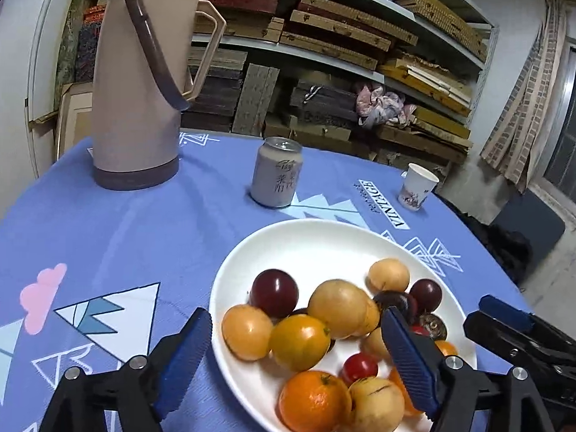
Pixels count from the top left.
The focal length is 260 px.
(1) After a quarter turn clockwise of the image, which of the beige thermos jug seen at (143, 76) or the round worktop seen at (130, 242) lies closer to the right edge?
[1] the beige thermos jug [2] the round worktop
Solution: [1] the beige thermos jug
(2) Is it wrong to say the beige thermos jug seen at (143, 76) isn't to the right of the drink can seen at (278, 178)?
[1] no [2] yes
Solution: [1] no
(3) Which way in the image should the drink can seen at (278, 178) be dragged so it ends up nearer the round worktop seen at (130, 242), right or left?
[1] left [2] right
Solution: [1] left
